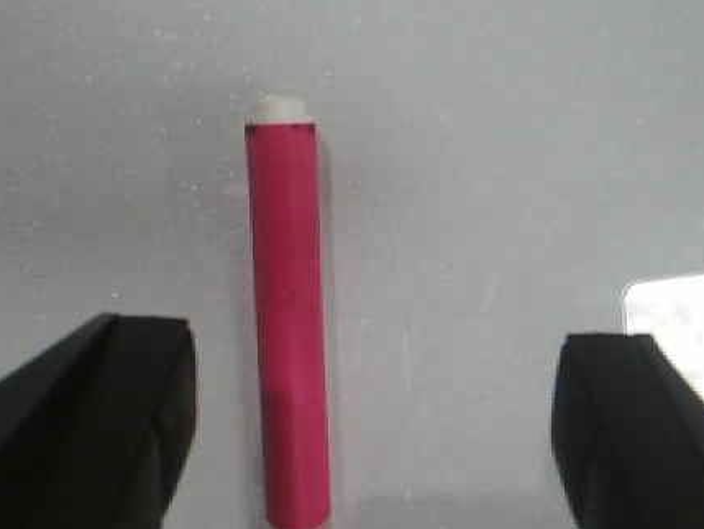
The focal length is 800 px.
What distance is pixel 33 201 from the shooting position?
0.19 metres

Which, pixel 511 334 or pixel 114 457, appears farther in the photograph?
pixel 511 334

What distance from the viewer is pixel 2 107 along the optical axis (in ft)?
0.61

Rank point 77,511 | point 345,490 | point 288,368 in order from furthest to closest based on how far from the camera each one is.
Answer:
point 345,490, point 288,368, point 77,511

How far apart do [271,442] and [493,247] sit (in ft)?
0.22

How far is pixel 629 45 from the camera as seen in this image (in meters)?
0.18

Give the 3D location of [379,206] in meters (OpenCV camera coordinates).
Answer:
(0.007, -0.014, 0.188)

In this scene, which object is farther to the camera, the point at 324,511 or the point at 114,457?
the point at 324,511

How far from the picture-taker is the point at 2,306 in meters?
0.19

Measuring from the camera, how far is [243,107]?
0.18 meters

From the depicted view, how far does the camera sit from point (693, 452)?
8.6cm

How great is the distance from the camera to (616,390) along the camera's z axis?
0.320 ft

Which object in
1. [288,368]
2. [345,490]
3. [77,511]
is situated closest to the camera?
[77,511]

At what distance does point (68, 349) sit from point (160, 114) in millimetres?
96

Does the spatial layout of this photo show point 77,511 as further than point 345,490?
No

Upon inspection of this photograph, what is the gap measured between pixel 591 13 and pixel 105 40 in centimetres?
11.2

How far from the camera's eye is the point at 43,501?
0.257ft

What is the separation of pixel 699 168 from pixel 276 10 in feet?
0.35

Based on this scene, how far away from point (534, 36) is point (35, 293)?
130 millimetres

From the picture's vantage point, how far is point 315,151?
0.17 m

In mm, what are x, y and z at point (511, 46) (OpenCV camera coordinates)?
(37, -50, 182)

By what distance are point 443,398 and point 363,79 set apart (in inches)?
3.08

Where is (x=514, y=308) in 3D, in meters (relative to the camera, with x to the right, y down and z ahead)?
(0.039, 0.010, 0.192)
